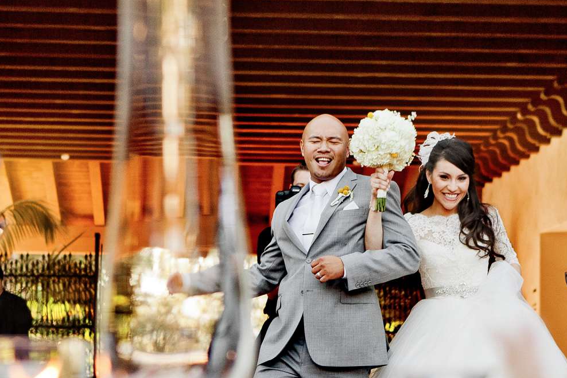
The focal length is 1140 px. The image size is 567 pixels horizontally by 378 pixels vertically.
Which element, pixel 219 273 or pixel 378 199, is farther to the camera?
pixel 378 199

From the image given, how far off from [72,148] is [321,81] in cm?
404

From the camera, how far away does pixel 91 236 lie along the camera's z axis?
54.8 ft

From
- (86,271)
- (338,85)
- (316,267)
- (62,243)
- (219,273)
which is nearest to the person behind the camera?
(219,273)

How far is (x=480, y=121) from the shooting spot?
10.0 meters

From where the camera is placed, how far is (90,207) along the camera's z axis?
1687 centimetres

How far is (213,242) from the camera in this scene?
102 centimetres

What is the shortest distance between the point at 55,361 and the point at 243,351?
0.16m

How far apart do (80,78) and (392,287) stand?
703 cm

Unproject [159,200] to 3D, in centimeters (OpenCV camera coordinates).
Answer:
(-11, 1, 101)

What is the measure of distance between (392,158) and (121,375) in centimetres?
386

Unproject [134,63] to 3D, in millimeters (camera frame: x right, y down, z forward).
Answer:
(-130, -109, 1013)

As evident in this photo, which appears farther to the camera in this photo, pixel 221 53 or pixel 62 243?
pixel 62 243

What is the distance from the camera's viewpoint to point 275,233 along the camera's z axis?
454cm

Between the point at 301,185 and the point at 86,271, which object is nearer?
the point at 301,185

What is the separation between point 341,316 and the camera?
4.30 metres

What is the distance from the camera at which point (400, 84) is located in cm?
835

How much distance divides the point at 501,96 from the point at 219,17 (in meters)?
8.14

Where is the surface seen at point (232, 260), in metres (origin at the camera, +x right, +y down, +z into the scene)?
(-0.05, 0.06, 1.01)

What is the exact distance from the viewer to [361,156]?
189 inches

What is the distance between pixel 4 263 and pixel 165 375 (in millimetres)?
13473

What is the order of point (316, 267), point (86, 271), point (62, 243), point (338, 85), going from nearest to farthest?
point (316, 267) < point (338, 85) < point (86, 271) < point (62, 243)

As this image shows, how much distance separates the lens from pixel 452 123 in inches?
398
